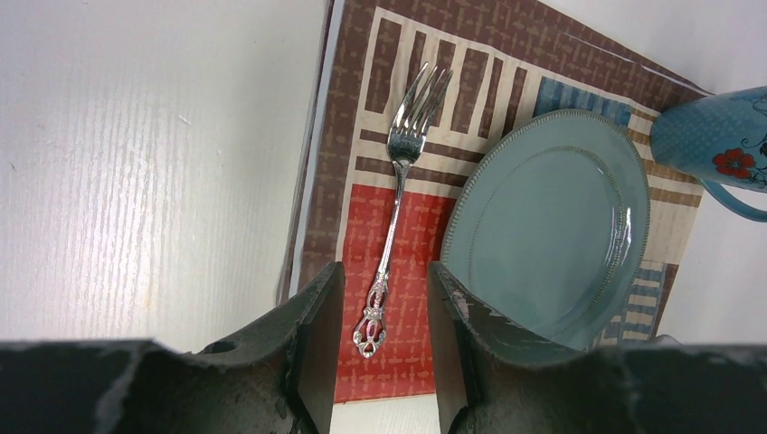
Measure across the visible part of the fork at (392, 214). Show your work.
Actual size ~ 19.2 cm
Opposite edges: (358, 349), (427, 78)
Apparent size = sqrt((427 - 358)**2 + (349 - 78)**2) = 280 px
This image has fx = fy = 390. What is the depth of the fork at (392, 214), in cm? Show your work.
Distance = focal length * actual size / apparent size = 390 * 19.2 / 280 = 26.7 cm
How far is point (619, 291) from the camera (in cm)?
36.3
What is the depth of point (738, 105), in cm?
29.8
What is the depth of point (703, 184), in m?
0.367
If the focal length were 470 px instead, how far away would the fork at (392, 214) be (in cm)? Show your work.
Distance = focal length * actual size / apparent size = 470 * 19.2 / 280 = 32.2 cm
